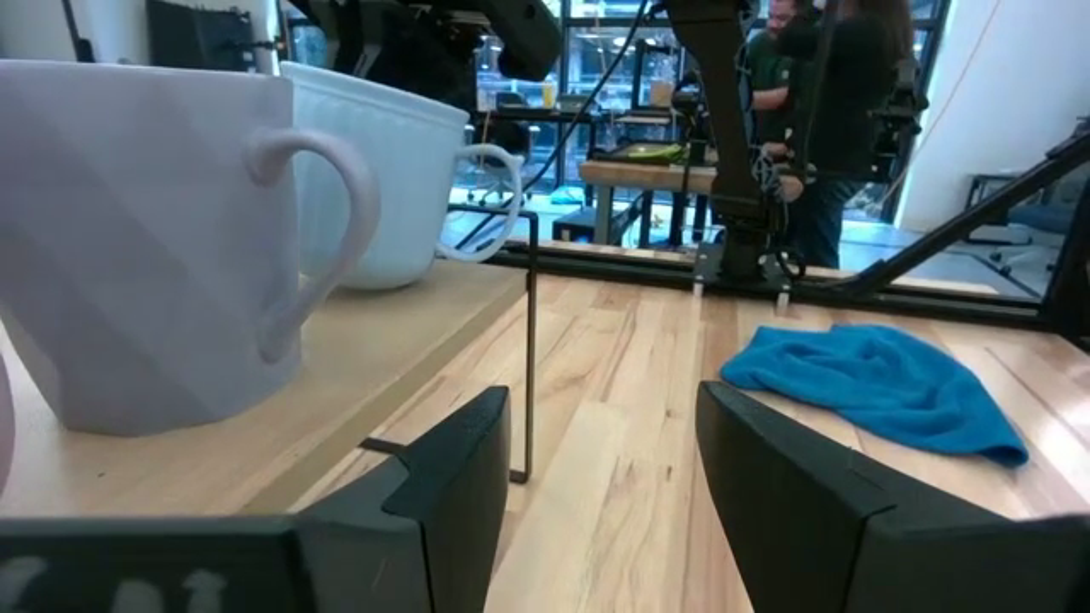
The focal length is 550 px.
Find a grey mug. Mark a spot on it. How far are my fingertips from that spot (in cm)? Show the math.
Where the fingertips would meet: at (601, 409), depth ≈ 11.0 cm
Grey mug: at (154, 239), depth ≈ 13.8 cm
Ahead = object depth - fingertip depth = 13.8 - 11.0 = 2.8 cm
Right of the fingertips ≈ -11.0 cm
Down from the fingertips ≈ -3.8 cm
Total distance = √(ahead² + right² + down²) = √(2.8² + (-11.0)² + (-3.8)²) = 12.0 cm
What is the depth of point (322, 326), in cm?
23.6
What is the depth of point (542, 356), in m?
0.55
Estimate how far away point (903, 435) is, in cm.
42.8
